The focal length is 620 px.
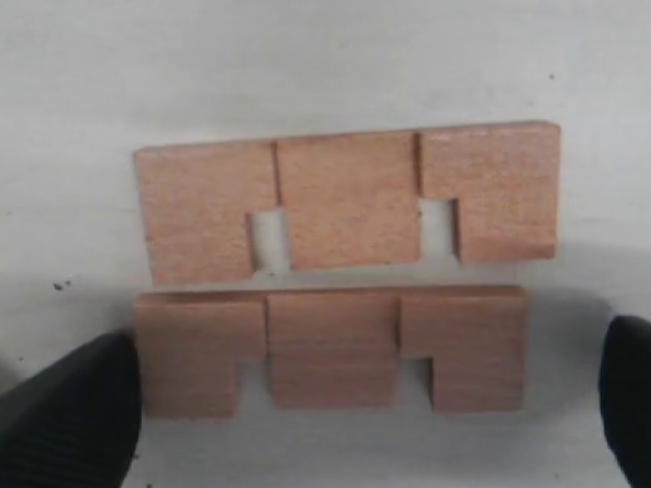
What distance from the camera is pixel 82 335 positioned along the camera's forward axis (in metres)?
0.12

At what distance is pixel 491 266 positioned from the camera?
12.0 centimetres

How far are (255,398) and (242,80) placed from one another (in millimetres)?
64

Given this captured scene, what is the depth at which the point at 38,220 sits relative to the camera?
0.386 ft

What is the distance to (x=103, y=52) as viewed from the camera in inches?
4.28

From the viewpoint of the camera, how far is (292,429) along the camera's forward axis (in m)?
0.13

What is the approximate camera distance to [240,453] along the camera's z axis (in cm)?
13.3

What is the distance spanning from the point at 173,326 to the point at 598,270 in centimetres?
8.3

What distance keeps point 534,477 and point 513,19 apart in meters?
0.10

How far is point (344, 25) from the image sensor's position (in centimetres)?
10.7

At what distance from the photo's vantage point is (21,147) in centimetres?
11.4

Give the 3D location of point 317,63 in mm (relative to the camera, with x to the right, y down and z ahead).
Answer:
(-1, -32, 109)

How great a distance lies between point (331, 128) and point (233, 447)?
0.229ft

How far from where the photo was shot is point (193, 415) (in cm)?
12.5

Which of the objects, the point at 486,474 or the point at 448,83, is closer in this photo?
the point at 448,83

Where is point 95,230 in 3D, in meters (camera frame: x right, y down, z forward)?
(-0.043, -0.003, 0.118)

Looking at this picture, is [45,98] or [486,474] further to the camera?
[486,474]

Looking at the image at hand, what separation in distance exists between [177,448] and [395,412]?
4.6 centimetres

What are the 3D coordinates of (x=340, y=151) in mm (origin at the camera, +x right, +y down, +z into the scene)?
(3, -17, 113)

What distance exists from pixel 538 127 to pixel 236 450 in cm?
8.9
